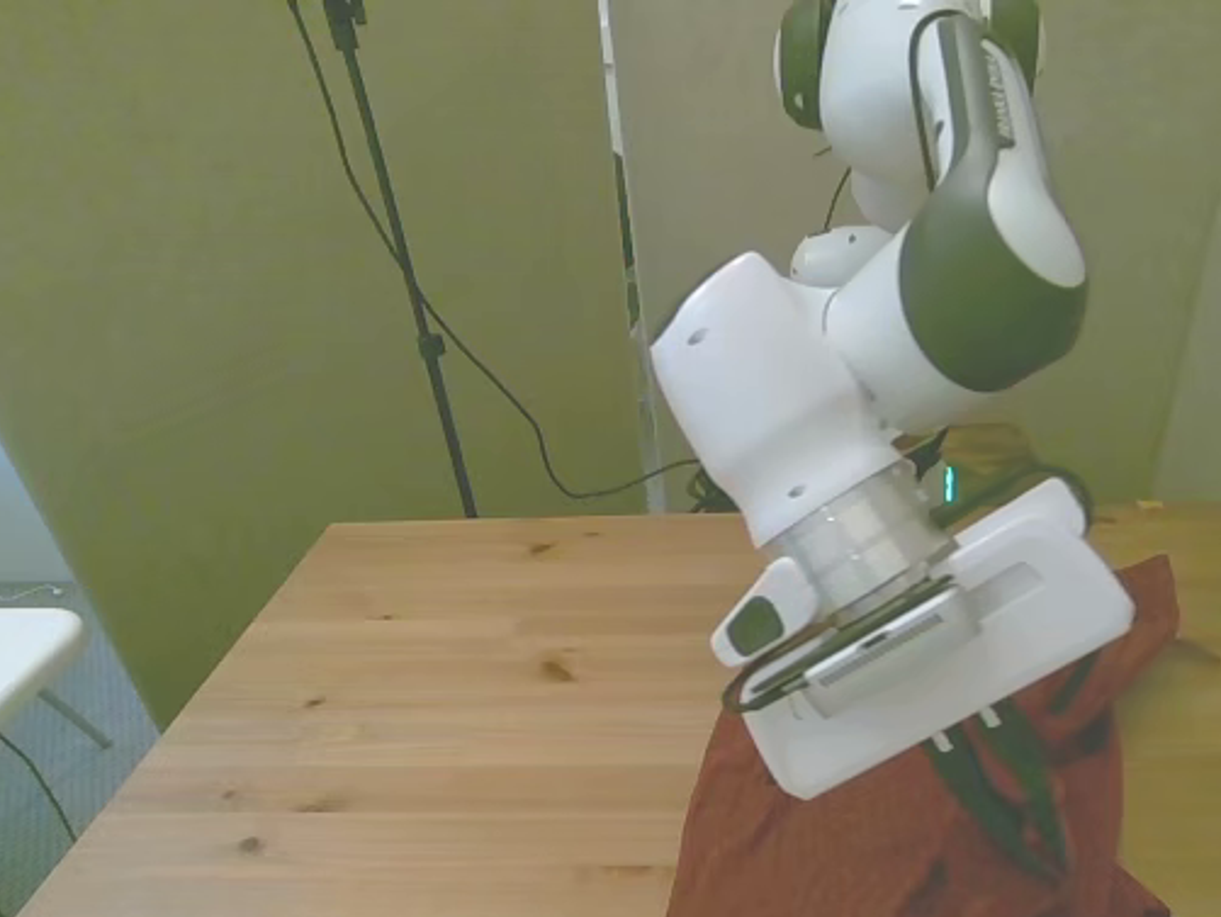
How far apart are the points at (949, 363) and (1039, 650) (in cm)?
14.3
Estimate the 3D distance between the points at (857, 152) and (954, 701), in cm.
37.1
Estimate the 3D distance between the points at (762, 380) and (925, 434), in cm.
11.4
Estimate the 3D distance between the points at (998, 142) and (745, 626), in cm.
27.1
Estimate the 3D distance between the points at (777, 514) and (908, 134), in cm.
28.5
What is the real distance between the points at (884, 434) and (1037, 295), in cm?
10.8
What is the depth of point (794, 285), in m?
0.508
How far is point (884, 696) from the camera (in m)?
0.482
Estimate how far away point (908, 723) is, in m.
0.481
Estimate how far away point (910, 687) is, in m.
0.477
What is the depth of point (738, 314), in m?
0.452
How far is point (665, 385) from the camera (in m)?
0.479
